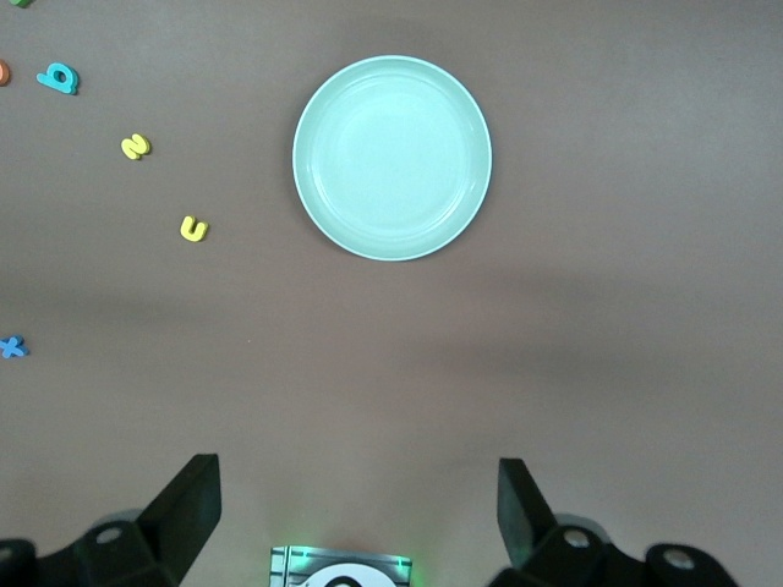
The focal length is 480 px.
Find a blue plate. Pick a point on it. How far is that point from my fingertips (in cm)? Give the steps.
Where the fingertips would meet: pixel (363, 467), depth ≈ 16.4 cm
Blue plate: pixel (393, 149), depth ≈ 48.8 cm
Ahead = object depth - fingertip depth = 48.8 - 16.4 = 32.4 cm
Right of the fingertips ≈ 0.9 cm
Down from the fingertips ≈ -21.0 cm
Total distance = √(ahead² + right² + down²) = √(32.4² + 0.9² + (-21.0)²) = 38.6 cm
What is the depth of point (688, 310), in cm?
55.0
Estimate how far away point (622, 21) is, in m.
0.459
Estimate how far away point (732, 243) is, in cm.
52.9
